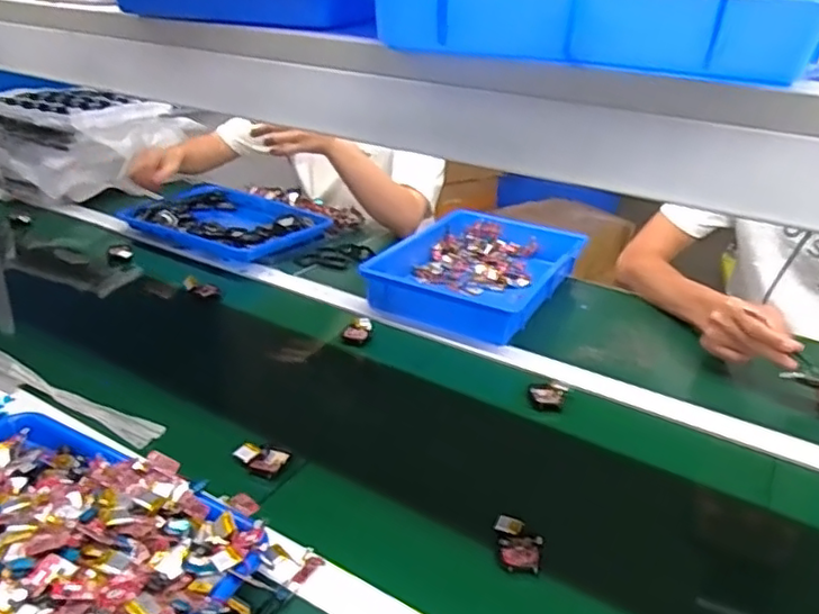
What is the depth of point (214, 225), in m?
1.226
